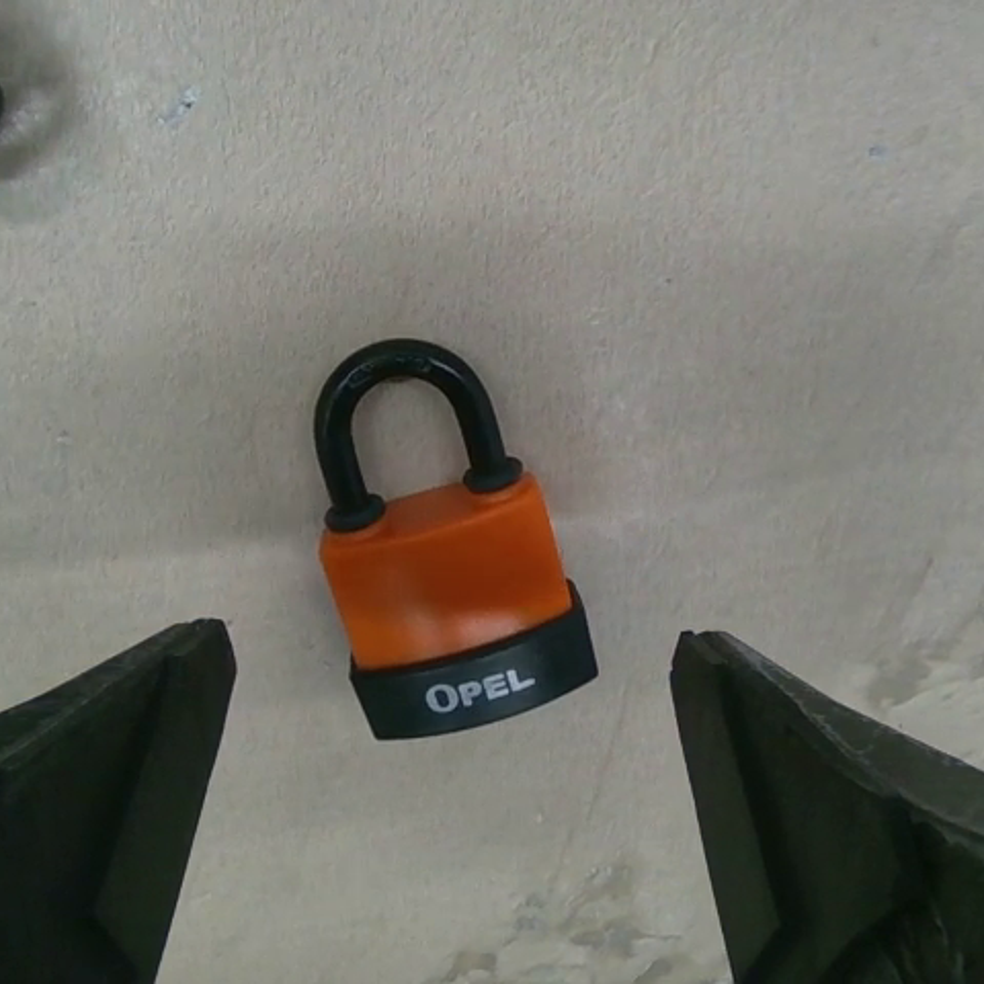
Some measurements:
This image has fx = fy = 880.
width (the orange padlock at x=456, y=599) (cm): 4
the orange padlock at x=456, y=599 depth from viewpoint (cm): 16
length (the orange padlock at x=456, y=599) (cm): 7
